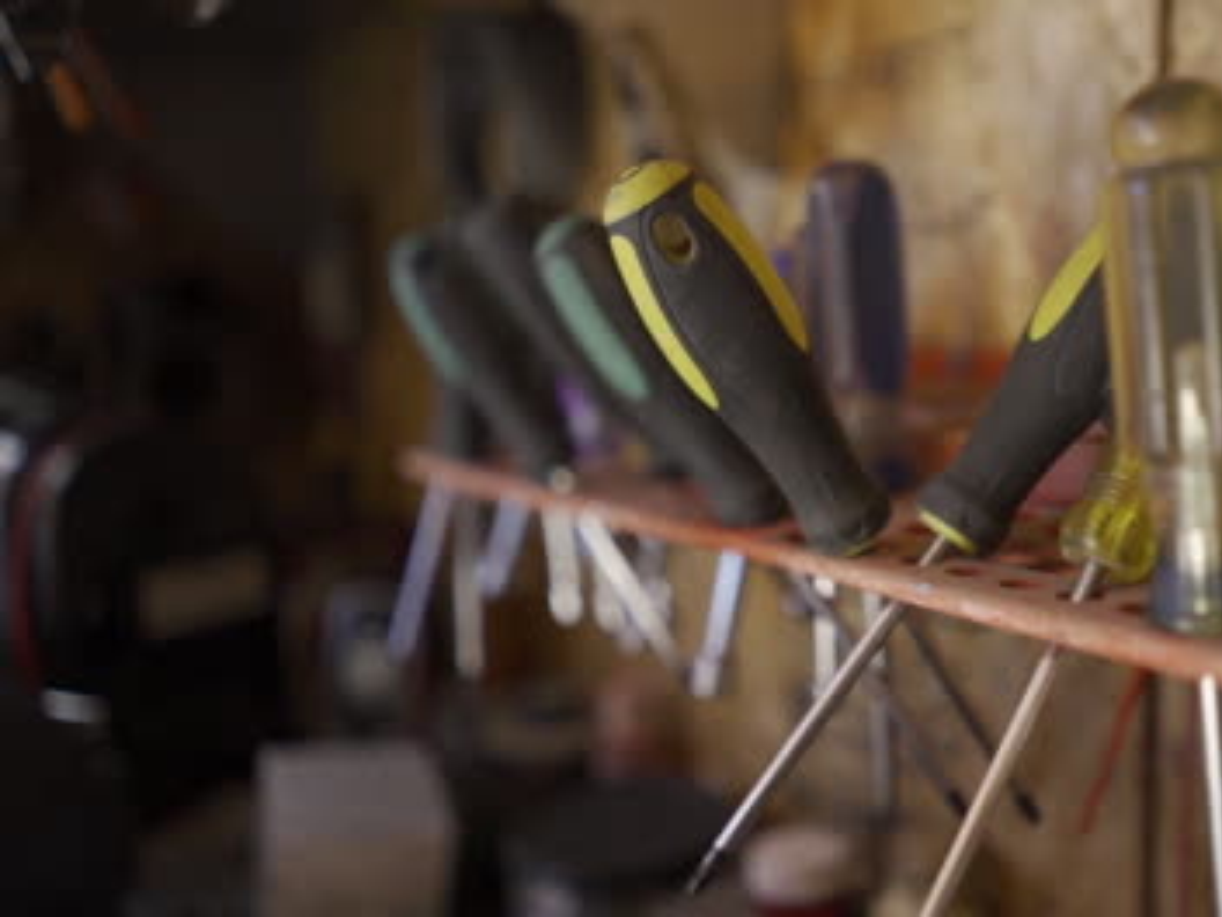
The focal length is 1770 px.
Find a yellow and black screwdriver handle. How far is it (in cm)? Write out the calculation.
Location: (741, 345)
Edge pixels: (630, 171), (866, 547)
Span in the image = sqrt((866 - 630)^2 + (547 - 171)^2) = 444 px
True span ≈ 10.4 cm
Distance from the camera = focal length * true span / span in the image = 1770 * 10.4 / 444 = 41.5 cm
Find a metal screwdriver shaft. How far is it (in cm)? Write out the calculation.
Location: (807, 731)
Edge pixels: (689, 890), (946, 540)
Span in the image = sqrt((946 - 689)^2 + (890 - 540)^2) = 434 px
True span ≈ 10.1 cm
Distance from the camera = focal length * true span / span in the image = 1770 * 10.1 / 434 = 41.2 cm
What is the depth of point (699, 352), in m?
0.414
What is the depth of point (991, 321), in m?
0.601
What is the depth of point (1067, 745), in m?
0.548
